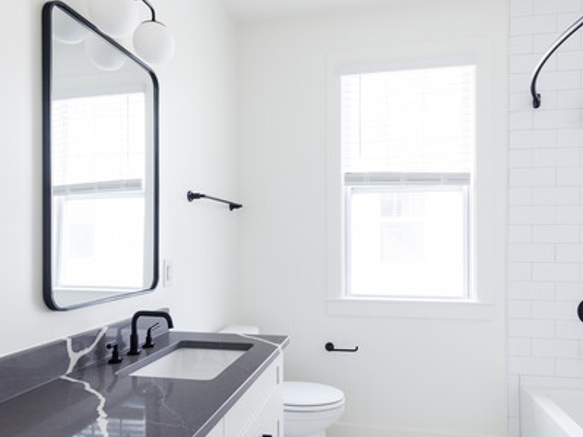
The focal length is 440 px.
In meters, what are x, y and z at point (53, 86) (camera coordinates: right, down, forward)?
(-0.68, -0.37, 1.30)

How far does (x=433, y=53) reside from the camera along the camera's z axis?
2.65 m

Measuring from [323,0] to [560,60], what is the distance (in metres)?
1.36

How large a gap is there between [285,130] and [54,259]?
70.8 inches

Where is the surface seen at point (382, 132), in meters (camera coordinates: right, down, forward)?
(0.55, -0.52, 2.74)

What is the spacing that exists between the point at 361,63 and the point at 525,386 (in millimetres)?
2078

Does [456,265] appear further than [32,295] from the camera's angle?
Yes

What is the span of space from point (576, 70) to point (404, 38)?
0.95 m

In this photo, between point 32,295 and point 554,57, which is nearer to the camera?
point 32,295

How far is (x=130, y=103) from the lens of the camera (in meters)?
1.66

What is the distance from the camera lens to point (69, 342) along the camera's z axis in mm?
1271

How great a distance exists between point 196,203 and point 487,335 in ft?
5.81

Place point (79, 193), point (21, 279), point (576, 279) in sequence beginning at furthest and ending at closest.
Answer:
point (576, 279)
point (79, 193)
point (21, 279)

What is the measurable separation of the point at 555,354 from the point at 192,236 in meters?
2.07

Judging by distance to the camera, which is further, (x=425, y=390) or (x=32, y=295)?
(x=425, y=390)

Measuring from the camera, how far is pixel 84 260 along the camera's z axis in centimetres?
139

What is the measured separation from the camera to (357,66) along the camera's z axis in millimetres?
2745

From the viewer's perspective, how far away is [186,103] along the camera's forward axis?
7.05ft

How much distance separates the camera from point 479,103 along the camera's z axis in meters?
2.56

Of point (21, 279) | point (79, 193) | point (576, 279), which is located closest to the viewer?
point (21, 279)

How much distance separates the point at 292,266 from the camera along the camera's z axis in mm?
2752

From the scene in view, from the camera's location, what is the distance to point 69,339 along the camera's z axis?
1275 mm

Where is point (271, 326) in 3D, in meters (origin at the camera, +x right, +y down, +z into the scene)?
(-0.13, 0.68, 2.75)
